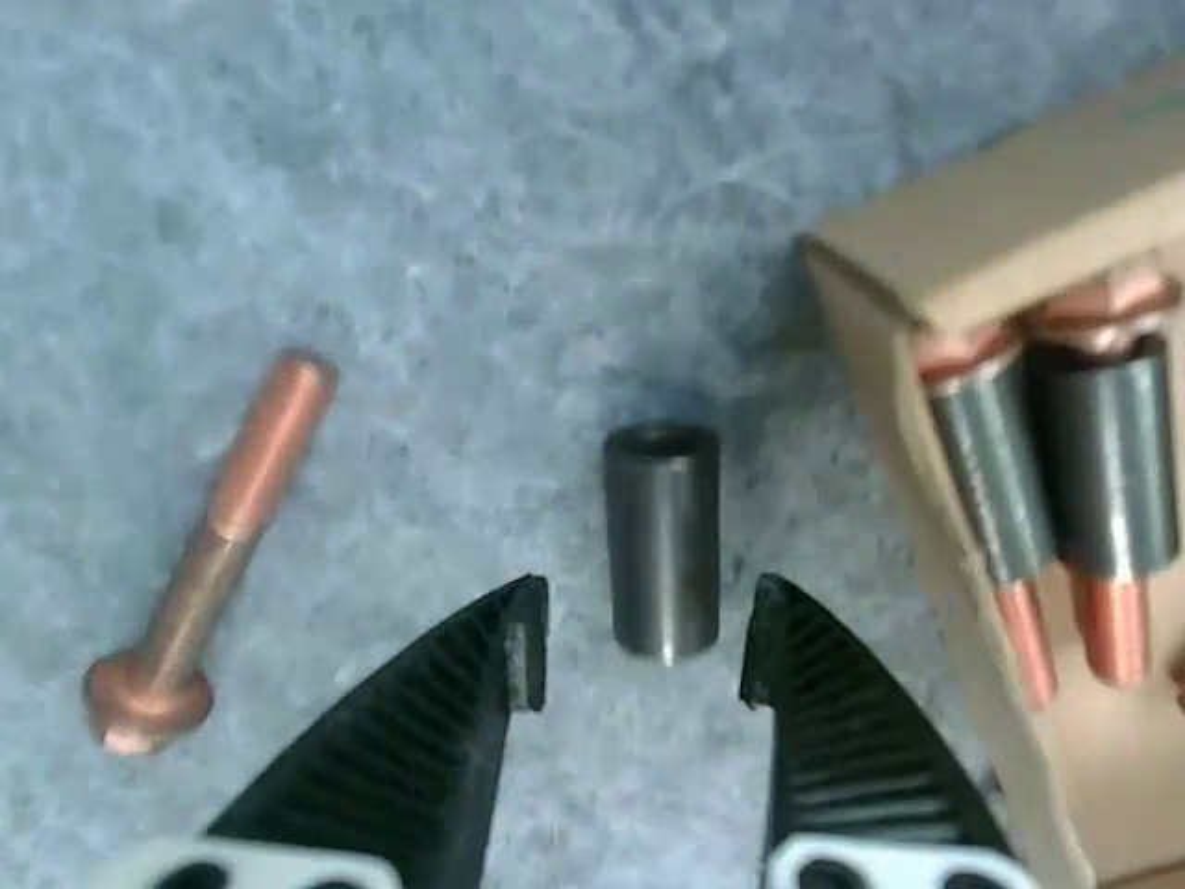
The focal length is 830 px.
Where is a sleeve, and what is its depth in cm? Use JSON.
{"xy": [660, 539], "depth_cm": 12.4}
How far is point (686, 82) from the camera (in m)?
0.12
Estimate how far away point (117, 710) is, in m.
0.14
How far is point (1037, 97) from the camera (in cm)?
11.6
